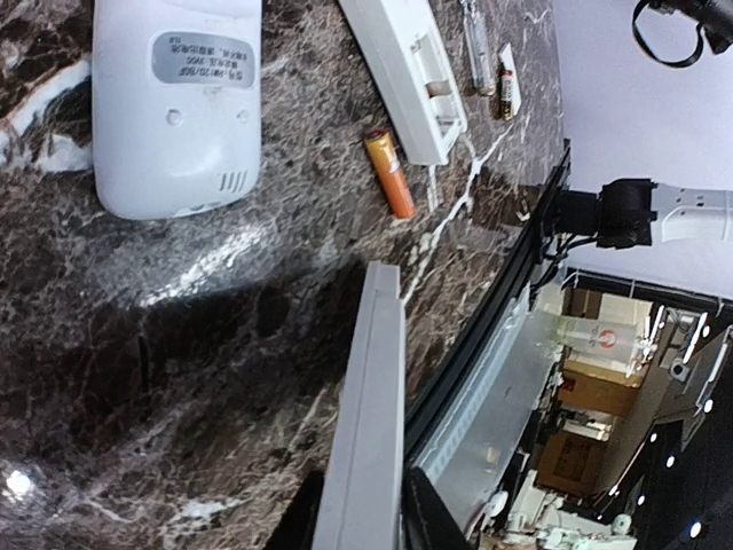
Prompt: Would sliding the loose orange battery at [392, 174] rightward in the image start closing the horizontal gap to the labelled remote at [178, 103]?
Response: no

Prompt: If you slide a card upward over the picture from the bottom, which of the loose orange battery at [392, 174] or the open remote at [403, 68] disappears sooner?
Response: the loose orange battery

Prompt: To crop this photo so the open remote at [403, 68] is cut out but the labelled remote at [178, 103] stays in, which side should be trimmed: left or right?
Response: right

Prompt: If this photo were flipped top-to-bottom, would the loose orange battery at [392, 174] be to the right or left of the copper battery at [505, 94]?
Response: left

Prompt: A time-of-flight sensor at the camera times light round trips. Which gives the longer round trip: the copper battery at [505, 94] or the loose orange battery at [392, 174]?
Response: the copper battery

